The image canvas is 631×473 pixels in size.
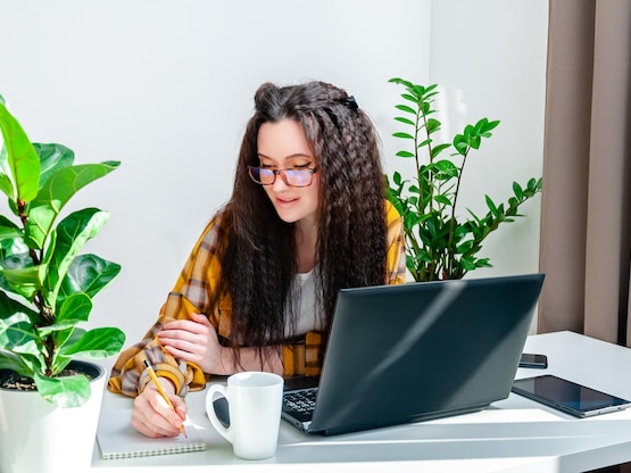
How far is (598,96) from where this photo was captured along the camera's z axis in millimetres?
1936

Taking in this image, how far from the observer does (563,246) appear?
2101 mm

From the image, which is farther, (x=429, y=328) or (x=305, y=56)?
(x=305, y=56)

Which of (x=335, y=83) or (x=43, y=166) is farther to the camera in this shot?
(x=335, y=83)

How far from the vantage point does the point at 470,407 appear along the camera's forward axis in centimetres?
132

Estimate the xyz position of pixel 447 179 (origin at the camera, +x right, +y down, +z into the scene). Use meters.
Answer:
(0.42, -0.18, 2.64)

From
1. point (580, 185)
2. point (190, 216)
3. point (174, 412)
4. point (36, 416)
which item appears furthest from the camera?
point (190, 216)

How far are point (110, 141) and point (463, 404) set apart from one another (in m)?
1.74

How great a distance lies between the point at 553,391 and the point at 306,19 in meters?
1.92

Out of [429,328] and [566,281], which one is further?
[566,281]

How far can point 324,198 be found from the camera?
64.9 inches

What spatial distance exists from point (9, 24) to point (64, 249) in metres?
1.72

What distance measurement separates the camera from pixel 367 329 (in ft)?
3.79

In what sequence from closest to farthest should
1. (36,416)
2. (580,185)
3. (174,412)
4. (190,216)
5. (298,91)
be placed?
(36,416), (174,412), (298,91), (580,185), (190,216)

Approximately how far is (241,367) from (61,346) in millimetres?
550

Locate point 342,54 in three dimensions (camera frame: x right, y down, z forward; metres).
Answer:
(0.10, -0.68, 3.08)

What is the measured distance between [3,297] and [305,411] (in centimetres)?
50

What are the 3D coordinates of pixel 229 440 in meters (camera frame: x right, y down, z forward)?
(-0.12, 0.28, 1.14)

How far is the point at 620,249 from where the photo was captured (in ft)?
6.42

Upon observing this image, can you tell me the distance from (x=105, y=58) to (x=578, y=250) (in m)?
1.56

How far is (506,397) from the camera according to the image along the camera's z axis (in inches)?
53.0

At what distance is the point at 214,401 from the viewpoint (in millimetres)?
1331

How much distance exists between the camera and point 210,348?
4.93 ft
